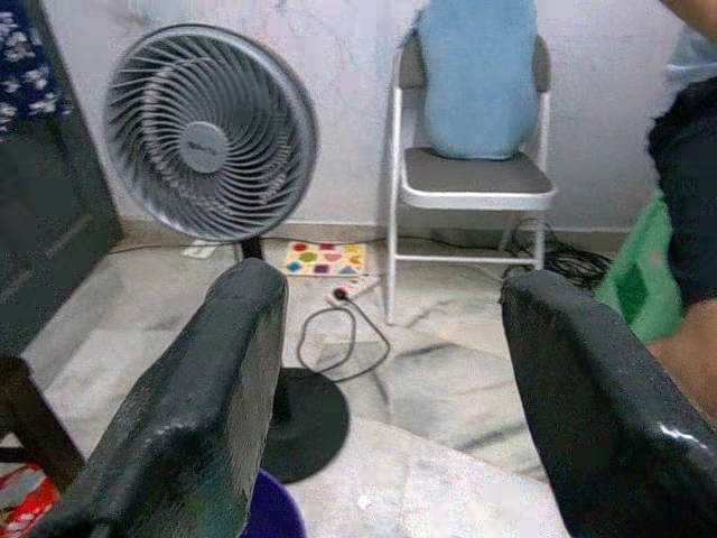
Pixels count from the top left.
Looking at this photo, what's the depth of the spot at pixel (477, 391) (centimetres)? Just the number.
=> 106.0
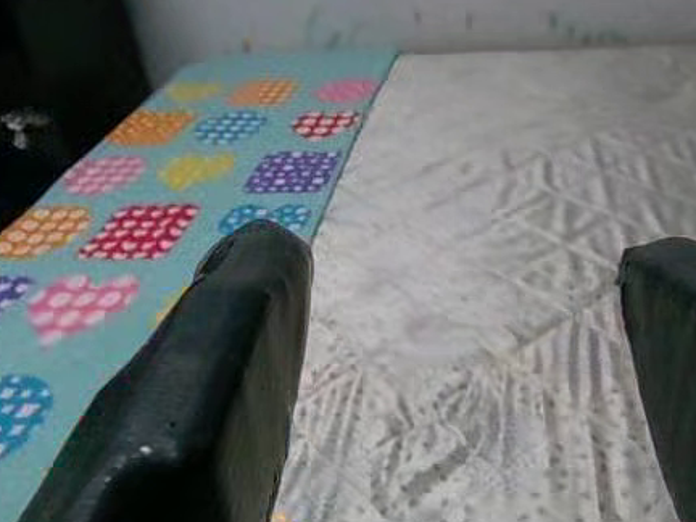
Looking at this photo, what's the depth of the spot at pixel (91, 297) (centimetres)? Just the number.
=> 83.5
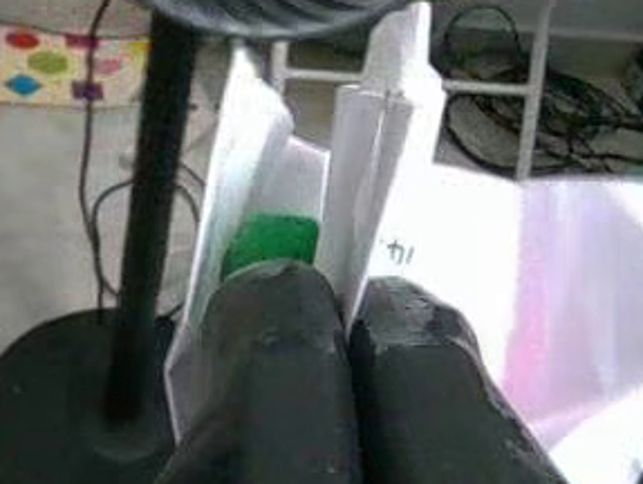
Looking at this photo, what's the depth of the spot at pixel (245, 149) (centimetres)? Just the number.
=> 12.8
